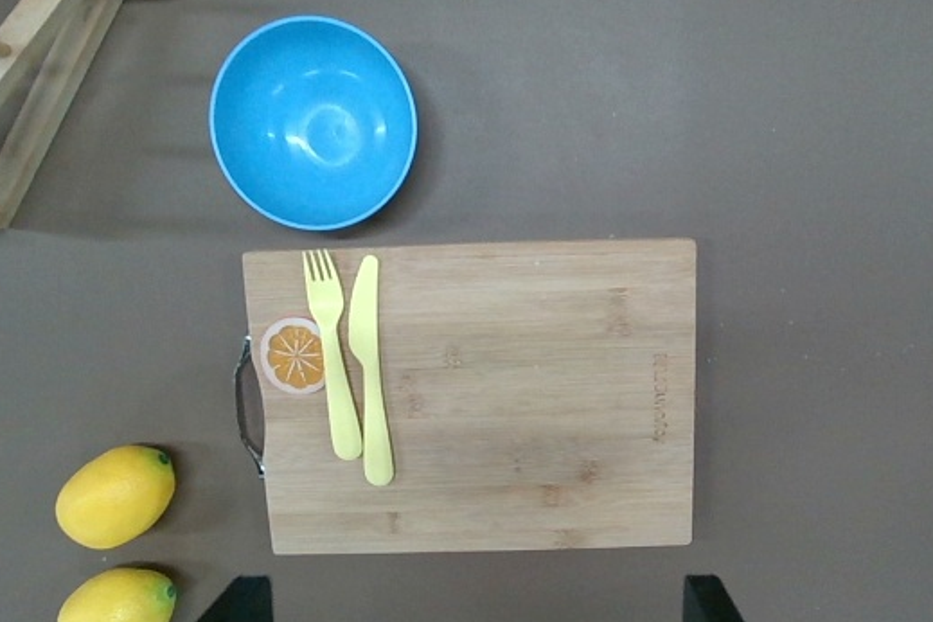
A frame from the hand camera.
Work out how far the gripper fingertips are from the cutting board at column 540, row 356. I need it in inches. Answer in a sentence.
The Euclidean distance from the gripper fingertips to the cutting board at column 540, row 356 is 14.0 in.
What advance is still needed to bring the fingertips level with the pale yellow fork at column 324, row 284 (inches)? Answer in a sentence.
Ignoring sideways offset, the pale yellow fork at column 324, row 284 is ahead of the fingertips along the gripper's axis by 13.6 in.
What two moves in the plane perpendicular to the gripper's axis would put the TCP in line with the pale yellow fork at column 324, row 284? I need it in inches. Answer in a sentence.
The in-plane displacement from the gripper axis to the pale yellow fork at column 324, row 284 amounts to 5.3 in left and 2.5 in up.
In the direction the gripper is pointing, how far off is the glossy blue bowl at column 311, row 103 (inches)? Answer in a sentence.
The forward offset of the glossy blue bowl at column 311, row 103 from the gripper's fingertips along the gripper's axis is 13.2 in.
